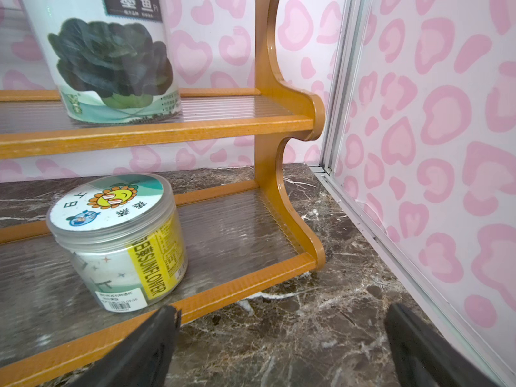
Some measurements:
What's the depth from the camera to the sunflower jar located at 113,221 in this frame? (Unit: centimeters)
15.6 cm
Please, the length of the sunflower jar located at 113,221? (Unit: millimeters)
115 mm
